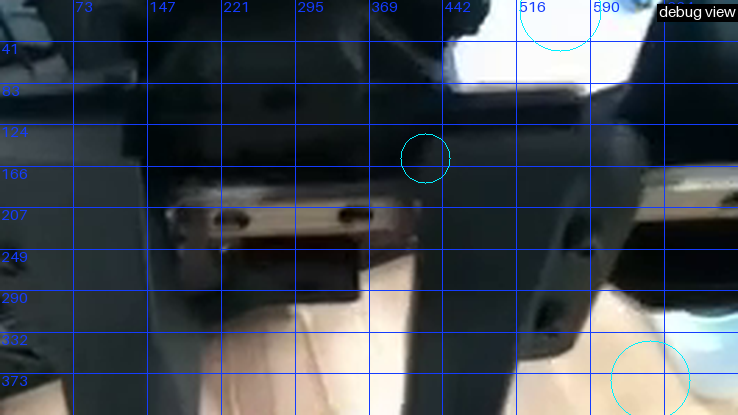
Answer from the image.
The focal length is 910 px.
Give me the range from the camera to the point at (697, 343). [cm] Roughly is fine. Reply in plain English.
The depth is 45 centimetres.

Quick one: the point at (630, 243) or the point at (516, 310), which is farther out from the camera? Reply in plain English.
The point at (630, 243), it's more distant.

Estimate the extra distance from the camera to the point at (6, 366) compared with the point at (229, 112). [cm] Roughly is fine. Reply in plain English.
The gap is 44 centimetres.

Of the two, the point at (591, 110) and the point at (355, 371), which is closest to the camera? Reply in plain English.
The point at (591, 110) is nearer.

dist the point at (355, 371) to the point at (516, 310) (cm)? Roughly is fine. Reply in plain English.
That's roughly 42 centimetres.

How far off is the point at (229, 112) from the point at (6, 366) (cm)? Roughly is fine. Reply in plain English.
51 centimetres

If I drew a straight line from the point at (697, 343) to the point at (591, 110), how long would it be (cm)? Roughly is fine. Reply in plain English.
It's about 34 centimetres.

